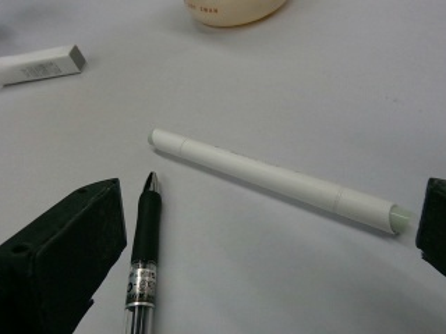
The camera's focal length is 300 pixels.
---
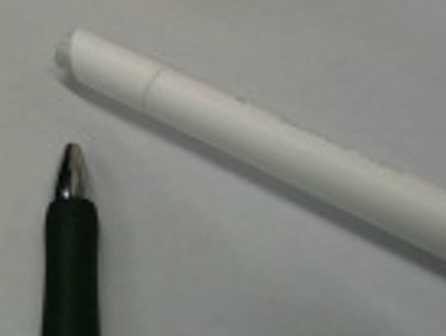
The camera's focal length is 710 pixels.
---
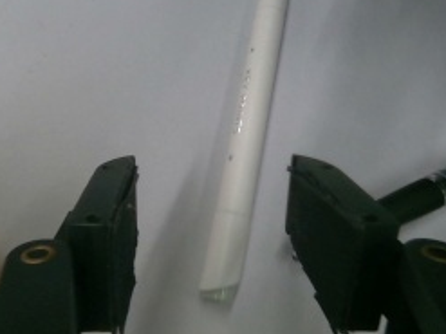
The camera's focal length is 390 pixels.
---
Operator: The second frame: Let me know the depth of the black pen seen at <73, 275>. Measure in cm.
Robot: 14.1
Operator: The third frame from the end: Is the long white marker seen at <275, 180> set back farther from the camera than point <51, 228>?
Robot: yes
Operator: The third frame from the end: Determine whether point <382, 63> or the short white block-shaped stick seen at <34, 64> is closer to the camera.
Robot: point <382, 63>
